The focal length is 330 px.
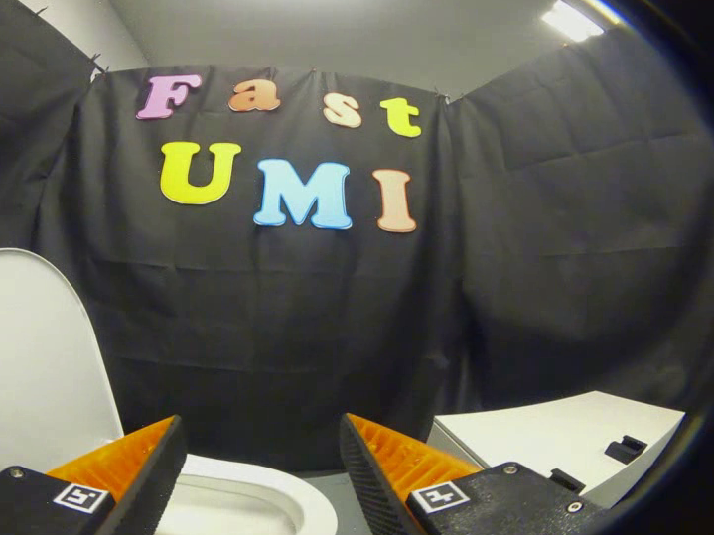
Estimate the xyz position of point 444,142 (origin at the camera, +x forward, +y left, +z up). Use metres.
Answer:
(1.337, -0.425, 0.630)

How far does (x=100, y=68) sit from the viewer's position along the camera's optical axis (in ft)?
2.823

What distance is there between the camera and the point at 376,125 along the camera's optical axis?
1251mm

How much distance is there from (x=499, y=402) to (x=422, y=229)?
2.720 feet

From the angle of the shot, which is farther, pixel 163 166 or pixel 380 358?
pixel 380 358

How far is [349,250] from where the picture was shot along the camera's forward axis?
1162mm

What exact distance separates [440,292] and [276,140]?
2.942ft

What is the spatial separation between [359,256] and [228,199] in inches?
20.31

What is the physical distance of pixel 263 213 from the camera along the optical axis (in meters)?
1.058

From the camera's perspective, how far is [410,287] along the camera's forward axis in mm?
1228

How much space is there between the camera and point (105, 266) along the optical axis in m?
0.844

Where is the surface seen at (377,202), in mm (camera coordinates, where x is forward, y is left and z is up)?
(1217, -87, 277)

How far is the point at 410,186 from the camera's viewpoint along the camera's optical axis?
1267 millimetres

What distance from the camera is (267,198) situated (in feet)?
3.503

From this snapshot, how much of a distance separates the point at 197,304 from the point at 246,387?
0.379 metres

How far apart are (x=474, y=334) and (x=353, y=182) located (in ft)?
2.678

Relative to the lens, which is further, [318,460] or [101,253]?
[318,460]

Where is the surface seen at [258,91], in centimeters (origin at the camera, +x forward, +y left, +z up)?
(110.5, 33.9, 83.0)

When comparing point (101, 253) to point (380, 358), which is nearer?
point (101, 253)

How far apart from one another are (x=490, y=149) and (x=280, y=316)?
117.1cm

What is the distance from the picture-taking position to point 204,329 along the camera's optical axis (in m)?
0.968
